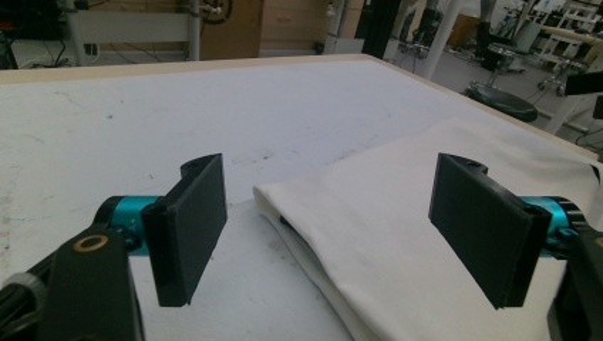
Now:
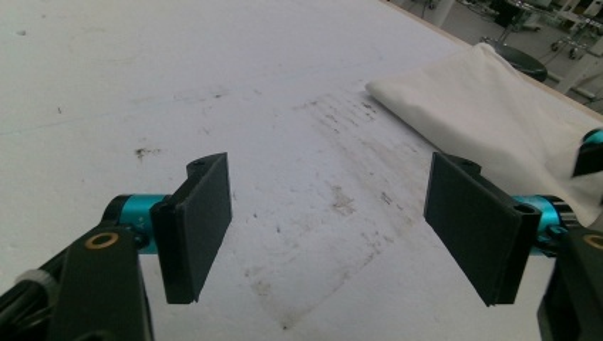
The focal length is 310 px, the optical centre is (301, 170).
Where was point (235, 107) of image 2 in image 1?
[280, 165]
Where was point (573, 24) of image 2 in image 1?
[555, 65]
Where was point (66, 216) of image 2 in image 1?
hidden
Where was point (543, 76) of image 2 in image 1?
[534, 114]
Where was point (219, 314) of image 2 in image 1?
[302, 329]
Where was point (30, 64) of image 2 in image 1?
[121, 141]
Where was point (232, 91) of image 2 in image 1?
[275, 152]
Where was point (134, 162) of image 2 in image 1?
hidden
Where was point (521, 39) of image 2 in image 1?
[508, 80]
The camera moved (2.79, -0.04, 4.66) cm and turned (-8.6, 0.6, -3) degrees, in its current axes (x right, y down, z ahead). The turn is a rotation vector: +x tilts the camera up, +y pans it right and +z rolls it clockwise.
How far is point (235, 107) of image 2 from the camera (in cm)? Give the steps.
Same point in image 1: (280, 165)
Lens distortion: small
Without the rotation = (280, 165) rotated by (8.6, -0.6, 3) degrees = (278, 117)
Shift in x = 278 - 235 = 43 px
Pixels from centre = 278 - 301 = -23 px
Depth = (focal length * move right - pixels from centre * move ahead) / shift = (310 * 2.79 - (-23) * 4.66) / 43 = (864.9 - (-107.18)) / 43 = 972.08 / 43 = 22.6 cm
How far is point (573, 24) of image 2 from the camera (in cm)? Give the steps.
Same point in image 1: (555, 65)
Lens distortion: small
Without the rotation = (555, 65) rotated by (8.6, -0.6, 3) degrees = (572, 26)
Shift in y = 26 - 24 = 2 px, too small to triangulate
Estimated depth ~ 377.4 cm
